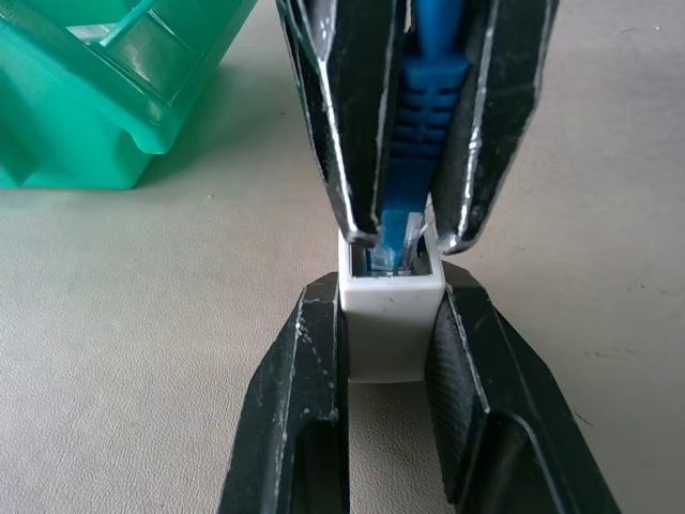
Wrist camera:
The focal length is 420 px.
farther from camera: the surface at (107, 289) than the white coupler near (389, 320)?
yes
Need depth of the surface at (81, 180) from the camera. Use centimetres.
approx. 13.3 centimetres
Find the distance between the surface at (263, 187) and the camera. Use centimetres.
approx. 13.3 centimetres
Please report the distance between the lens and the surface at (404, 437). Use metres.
approx. 0.078 metres
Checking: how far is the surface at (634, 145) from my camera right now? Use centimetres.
approx. 13.7 centimetres
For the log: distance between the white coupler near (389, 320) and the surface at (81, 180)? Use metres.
approx. 0.114 metres
